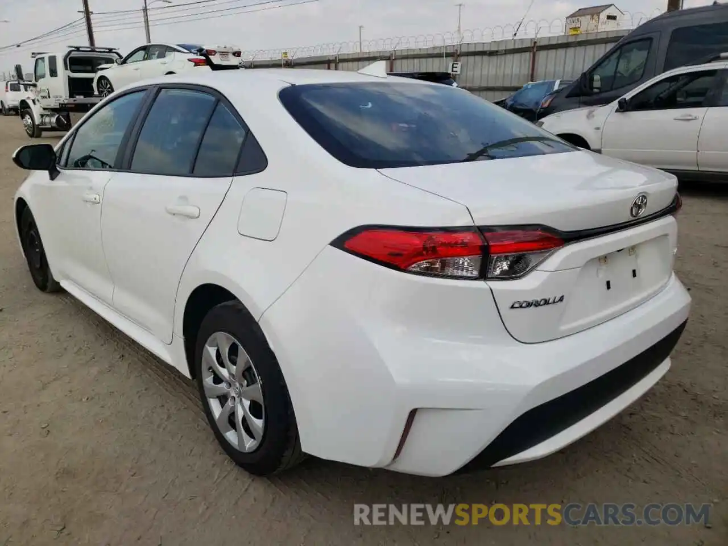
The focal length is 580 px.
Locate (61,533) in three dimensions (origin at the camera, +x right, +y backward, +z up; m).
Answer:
(-1.11, -2.13, -0.95)

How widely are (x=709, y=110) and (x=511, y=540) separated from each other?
6.84 m

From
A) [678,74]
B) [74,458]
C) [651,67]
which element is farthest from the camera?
[651,67]

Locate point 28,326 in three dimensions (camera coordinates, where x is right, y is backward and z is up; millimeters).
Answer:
(-2273, -3936, -364)

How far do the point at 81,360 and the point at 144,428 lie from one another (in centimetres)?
95

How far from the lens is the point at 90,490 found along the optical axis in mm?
2338

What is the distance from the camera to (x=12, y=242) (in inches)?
243

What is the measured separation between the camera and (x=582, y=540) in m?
2.07

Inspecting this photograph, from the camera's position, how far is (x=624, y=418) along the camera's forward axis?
9.03 feet

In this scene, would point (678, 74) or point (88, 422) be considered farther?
point (678, 74)

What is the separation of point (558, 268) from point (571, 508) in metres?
1.03

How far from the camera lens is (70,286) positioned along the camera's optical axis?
3754mm

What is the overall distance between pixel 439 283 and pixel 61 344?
2901 millimetres

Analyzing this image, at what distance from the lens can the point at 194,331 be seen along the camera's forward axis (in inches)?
102

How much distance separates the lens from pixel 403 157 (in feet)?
6.89

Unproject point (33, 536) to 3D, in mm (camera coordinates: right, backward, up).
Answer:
(-1204, -2121, -961)

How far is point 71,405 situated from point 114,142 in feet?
4.67

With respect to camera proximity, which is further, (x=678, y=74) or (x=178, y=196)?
(x=678, y=74)

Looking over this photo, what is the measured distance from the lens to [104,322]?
3.96 metres

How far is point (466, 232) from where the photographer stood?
67.0 inches

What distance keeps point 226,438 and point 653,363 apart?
1.74 meters

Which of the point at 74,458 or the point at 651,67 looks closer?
the point at 74,458

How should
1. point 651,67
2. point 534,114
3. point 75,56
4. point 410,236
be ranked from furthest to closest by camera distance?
point 75,56 → point 534,114 → point 651,67 → point 410,236
